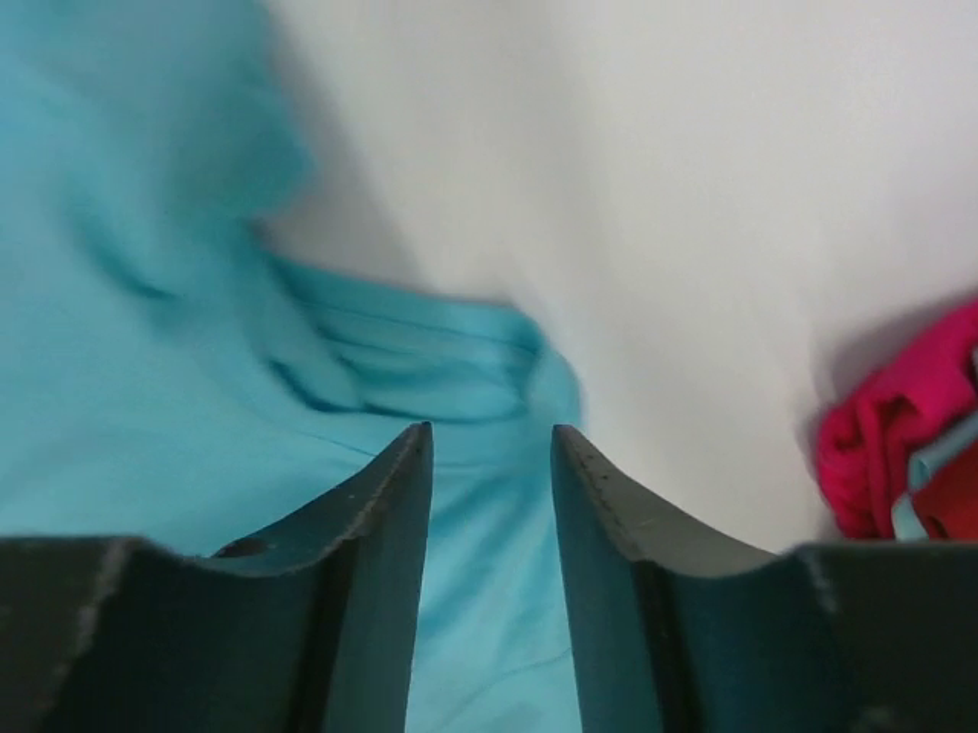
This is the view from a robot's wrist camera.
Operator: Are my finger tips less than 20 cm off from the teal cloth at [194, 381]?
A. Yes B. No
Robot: A
